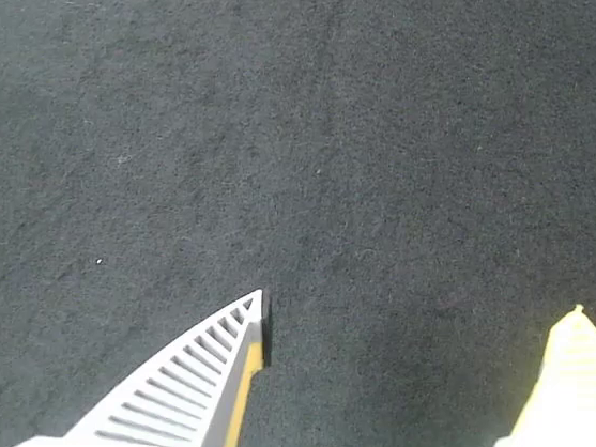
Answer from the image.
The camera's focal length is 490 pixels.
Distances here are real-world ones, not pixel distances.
[INFO] pixel <400, 14> to pixel <407, 209> dist: 4.1 inches
[INFO] pixel <533, 78> to pixel <256, 90> dist: 5.1 inches
[INFO] pixel <91, 154> to pixel <515, 134> dist: 7.7 inches
[INFO] sensor-to-pixel <256, 90> distance: 9.2 inches
[INFO] pixel <407, 209> camera range: 8.2 inches
[INFO] depth of pixel <400, 14>: 9.6 inches
[INFO] depth reading for pixel <533, 78>: 8.9 inches
